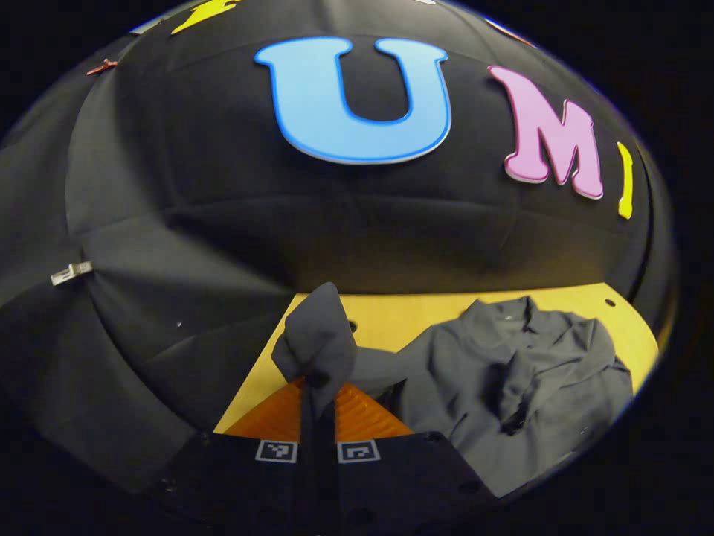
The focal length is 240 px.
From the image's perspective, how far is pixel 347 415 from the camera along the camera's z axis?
0.095m

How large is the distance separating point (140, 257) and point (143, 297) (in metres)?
0.099

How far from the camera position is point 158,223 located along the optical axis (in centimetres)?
36.4

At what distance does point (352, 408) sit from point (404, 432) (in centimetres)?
3.4

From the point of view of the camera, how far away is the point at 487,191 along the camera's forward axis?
0.375 meters

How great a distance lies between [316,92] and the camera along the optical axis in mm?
280

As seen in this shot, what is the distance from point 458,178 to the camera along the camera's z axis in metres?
0.368

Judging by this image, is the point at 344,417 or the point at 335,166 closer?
the point at 344,417

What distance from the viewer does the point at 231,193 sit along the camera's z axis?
38.0 cm

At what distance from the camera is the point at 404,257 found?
0.483 m

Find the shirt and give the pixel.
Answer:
[513, 380]

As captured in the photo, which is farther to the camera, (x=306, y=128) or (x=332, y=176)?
(x=332, y=176)

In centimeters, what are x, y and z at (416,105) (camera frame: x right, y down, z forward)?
(11.1, -29.7, 29.3)

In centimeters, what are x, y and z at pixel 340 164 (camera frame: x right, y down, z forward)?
(-2.2, -19.5, 36.1)

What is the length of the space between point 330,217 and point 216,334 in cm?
41.1

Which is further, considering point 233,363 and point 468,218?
point 233,363

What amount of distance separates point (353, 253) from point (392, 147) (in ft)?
0.804

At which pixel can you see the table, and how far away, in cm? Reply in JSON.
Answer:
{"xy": [409, 313], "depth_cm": 49.7}

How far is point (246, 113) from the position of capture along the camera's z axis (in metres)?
0.292
